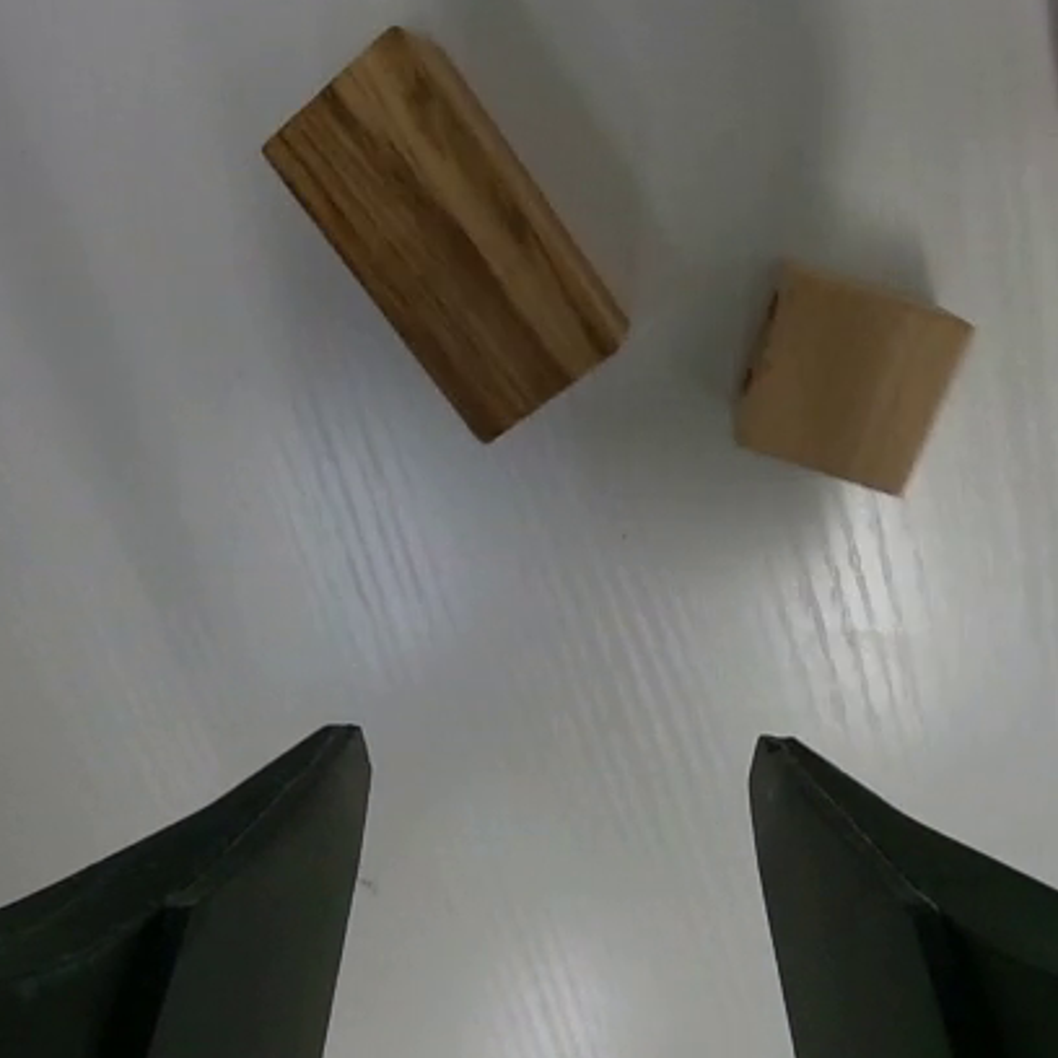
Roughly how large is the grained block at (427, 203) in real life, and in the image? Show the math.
Physical span: about 5.9 cm
Edge pixels: (334, 78), (565, 387)
Apparent span = sqrt((565 - 334)^2 + (387 - 78)^2) = 386 px
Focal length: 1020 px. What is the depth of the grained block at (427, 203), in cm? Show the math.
Distance = focal length * physical span / apparent span = 1020 * 5.9 / 386 = 15.6 cm
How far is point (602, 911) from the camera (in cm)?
24.5
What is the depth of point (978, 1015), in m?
0.072
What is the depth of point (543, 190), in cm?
18.4
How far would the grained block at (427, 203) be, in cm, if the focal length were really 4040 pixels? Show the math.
Distance = focal length * physical span / apparent span = 4040 * 5.9 / 386 = 61.8 cm
